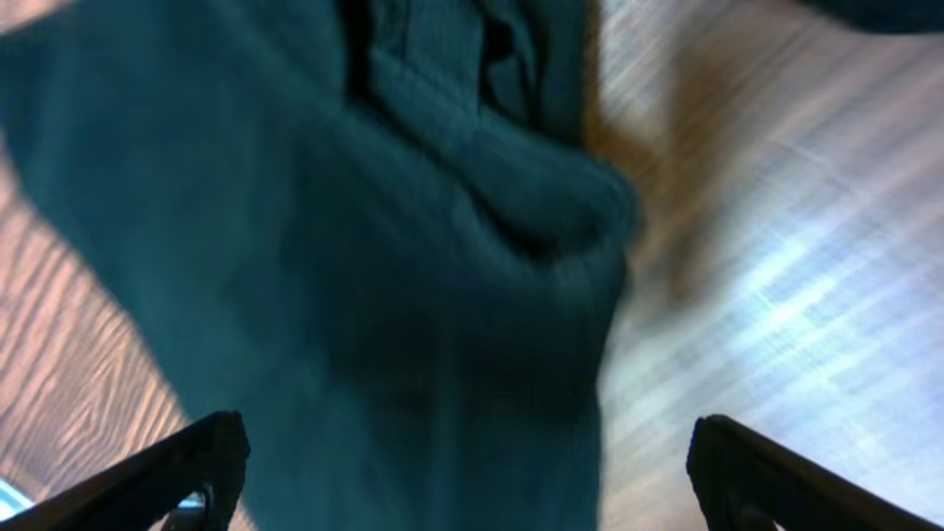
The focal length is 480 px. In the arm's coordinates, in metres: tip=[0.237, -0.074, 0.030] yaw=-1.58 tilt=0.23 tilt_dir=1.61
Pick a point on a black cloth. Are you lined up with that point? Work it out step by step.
Black cloth: pixel (310, 174)
Going straight down, the gripper lands at: (503, 328)
Error right in the image ~ -0.053 m
Error up in the image ~ 0.040 m
Image right, in the arm's axes = (cos(yaw), sin(yaw)) = (cos(-1.58), sin(-1.58)) = (-0.009, -1.000)
Image up, in the arm's axes = (-sin(yaw), cos(yaw)) = (1.000, -0.009)
Move = error right * image right + error up * image up = -0.053 * (-0.009, -1.000) + 0.040 * (1.000, -0.009) = (0.040, 0.053) m
Goal = tip + move = (0.237, -0.074) + (0.040, 0.053) = (0.277, -0.021) m
Length of the move = sqrt(0.040**2 + 0.053**2) = 0.066 m
Lined up (within 0.02 m)? 0.066 >= 0.02, so no
